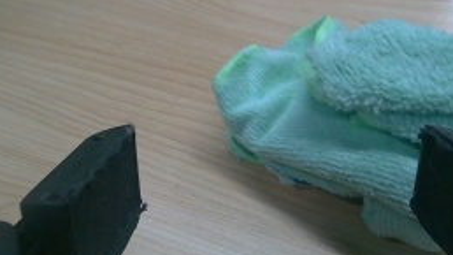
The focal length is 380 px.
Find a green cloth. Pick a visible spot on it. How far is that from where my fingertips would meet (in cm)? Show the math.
Where the fingertips would meet: pixel (273, 146), depth: about 11.2 cm
Green cloth: pixel (330, 99), depth: about 16.3 cm
Forward = object depth - fingertip depth = 16.3 - 11.2 = 5.1 cm
Right of the fingertips: about 2.8 cm
Down from the fingertips: about -1.7 cm
Total distance = sqrt(forward^2 + right^2 + down^2) = sqrt(5.1^2 + 2.8^2 + (-1.7)^2) = 6.1 cm
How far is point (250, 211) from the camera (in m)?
0.180
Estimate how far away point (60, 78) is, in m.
0.278
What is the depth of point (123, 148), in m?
0.084
